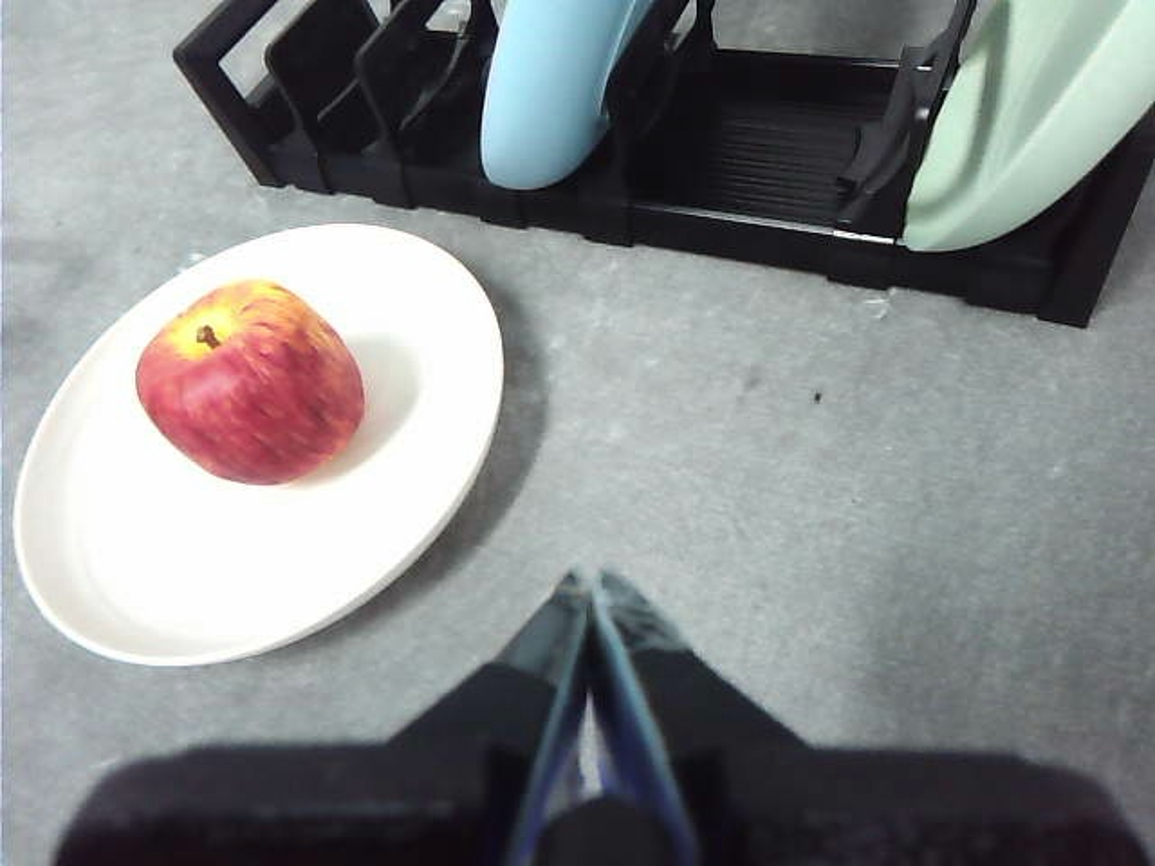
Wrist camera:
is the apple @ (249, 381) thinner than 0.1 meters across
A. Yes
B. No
A
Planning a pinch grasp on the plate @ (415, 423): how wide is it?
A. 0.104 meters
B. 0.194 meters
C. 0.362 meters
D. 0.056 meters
B
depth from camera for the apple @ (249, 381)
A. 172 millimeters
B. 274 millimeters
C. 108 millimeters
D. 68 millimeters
B
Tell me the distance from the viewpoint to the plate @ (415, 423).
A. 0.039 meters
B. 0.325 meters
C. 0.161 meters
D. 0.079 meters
B
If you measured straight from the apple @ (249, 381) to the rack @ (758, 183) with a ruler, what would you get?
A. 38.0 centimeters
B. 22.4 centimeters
B
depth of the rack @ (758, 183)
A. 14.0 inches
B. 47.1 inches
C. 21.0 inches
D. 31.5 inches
A
